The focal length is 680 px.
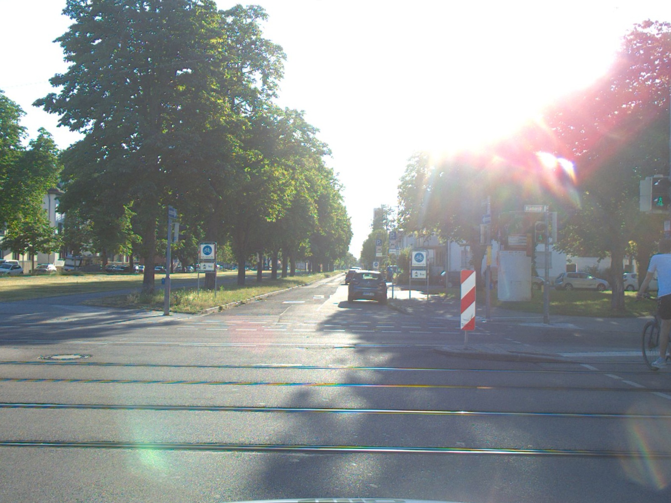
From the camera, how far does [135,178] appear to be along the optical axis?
2428cm

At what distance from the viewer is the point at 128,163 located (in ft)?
77.6

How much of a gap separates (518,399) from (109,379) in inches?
198

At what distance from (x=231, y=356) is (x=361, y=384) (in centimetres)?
343

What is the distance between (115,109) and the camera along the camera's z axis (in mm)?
24612

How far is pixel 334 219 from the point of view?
69362 mm

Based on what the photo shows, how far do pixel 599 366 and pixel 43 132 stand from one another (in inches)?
2262

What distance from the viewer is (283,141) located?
36.9 metres

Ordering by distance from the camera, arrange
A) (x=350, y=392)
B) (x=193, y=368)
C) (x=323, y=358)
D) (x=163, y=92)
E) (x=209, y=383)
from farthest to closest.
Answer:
(x=163, y=92) > (x=323, y=358) > (x=193, y=368) > (x=209, y=383) > (x=350, y=392)

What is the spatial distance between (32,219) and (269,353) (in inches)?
1968

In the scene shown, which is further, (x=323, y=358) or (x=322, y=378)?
(x=323, y=358)

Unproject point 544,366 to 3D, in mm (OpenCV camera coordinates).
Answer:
(3187, 1678, 10470)

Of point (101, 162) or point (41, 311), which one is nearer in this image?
point (41, 311)

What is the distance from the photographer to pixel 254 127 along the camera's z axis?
34.5m

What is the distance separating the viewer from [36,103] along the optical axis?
25148 millimetres

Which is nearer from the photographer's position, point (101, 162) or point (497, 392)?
point (497, 392)

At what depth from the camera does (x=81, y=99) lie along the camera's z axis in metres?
25.3

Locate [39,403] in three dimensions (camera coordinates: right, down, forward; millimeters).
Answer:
(-3049, 1495, 6887)

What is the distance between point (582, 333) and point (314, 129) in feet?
77.6

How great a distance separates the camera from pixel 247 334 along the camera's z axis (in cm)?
1529

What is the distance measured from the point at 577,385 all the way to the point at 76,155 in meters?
22.9

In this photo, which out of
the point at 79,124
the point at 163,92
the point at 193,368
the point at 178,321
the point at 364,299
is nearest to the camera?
the point at 193,368

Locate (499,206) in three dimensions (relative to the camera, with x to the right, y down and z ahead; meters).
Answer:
(6.90, -1.83, 28.64)
